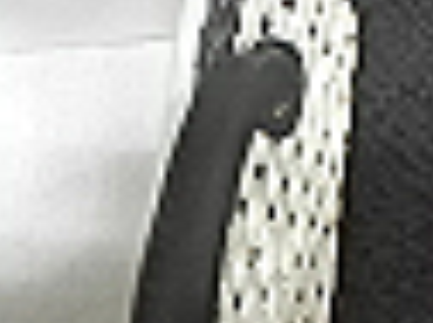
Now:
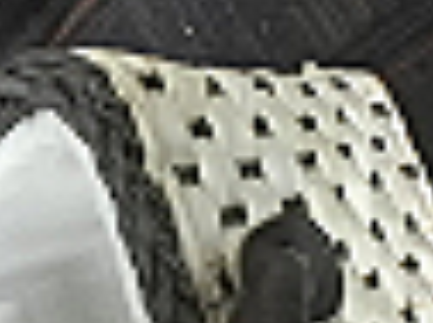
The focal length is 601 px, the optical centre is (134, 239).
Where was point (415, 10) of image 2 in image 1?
out of view
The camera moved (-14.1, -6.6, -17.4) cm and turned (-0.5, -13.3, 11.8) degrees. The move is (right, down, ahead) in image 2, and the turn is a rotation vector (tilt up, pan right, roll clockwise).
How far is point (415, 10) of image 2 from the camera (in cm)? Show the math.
Match in image 1: out of view, so can't triangulate
Depth by eye ≈ 49.6 cm
